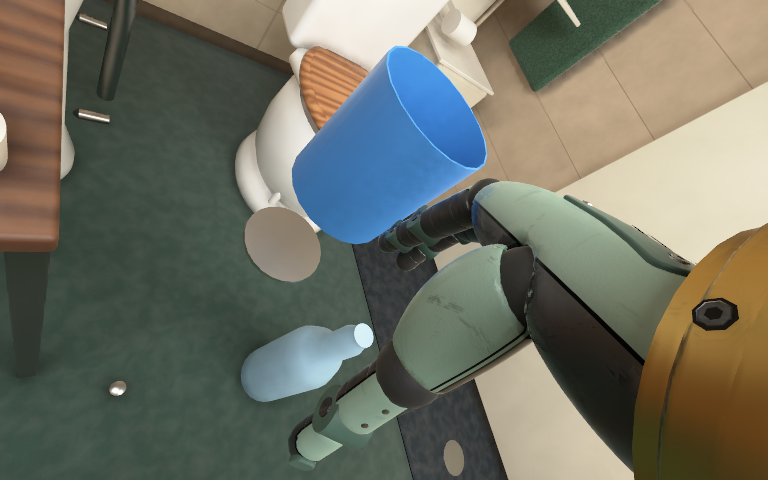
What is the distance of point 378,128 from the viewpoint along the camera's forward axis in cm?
18.3

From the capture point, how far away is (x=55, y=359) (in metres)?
0.90

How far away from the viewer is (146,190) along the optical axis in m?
1.22

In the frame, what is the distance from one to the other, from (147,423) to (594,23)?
219.1 cm

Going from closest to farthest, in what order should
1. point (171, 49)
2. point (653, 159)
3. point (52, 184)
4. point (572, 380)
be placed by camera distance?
point (572, 380) < point (52, 184) < point (653, 159) < point (171, 49)

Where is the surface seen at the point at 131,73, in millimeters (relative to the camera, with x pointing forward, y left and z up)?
(1363, 973, 642)

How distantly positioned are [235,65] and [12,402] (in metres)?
1.55

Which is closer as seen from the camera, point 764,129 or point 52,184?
point 52,184

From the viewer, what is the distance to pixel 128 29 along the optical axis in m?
0.96

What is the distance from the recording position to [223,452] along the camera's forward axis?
1047mm

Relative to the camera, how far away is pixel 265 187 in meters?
1.41

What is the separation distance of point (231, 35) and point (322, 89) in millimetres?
891

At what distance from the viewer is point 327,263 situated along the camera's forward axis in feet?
5.27

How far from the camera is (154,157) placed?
4.211 feet

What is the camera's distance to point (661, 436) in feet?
0.13

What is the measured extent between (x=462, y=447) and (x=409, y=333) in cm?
188.1

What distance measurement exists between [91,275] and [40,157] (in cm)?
87.9

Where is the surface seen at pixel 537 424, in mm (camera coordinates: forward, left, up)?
(1624, -705, -847)

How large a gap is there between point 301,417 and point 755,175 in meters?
1.72

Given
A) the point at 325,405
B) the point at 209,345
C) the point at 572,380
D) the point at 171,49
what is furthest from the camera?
the point at 171,49

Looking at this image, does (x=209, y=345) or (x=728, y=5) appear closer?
(x=209, y=345)

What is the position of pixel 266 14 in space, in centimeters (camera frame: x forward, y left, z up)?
(164.8, 54.8, 105.1)

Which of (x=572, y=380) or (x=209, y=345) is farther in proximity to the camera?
(x=209, y=345)
